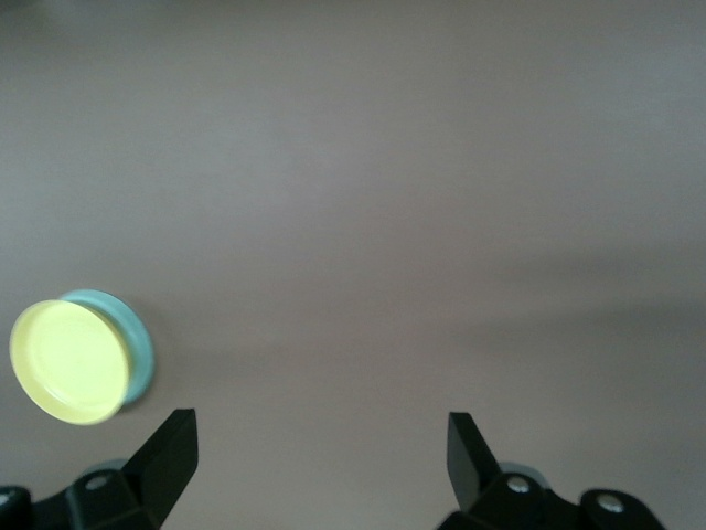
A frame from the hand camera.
Please report the distance between the lens and pixel x=364, y=463. Tell me briefly.
From the lens, pixel x=364, y=463 is about 593 millimetres away.
Please report the distance between the lens and pixel x=323, y=342. Tell me briefly.
From the lens, pixel x=323, y=342 is about 571 millimetres away.
Please report the distance between the lens and pixel x=506, y=454. Tell me briefly.
From the lens, pixel x=506, y=454 is about 555 millimetres away.
Please report the distance between the lens and pixel x=570, y=28. Tell me briefly.
From the lens, pixel x=570, y=28 is about 457 millimetres away.
Please report the distance between the lens and pixel x=66, y=496. Tell me briefly.
From the lens, pixel x=66, y=496 is about 102 millimetres away.
Please report the distance between the lens and pixel x=365, y=193. Tell me briefly.
From the lens, pixel x=365, y=193 is about 525 millimetres away.
camera to pixel x=167, y=236 distance pls
Tell me briefly.
The image puts pixel x=167, y=236 at a depth of 583 millimetres.
distance pixel x=323, y=342 and pixel x=66, y=496
Tell me briefly.
The 3D distance between pixel x=323, y=342 and pixel x=66, y=496 comes to 472 millimetres.
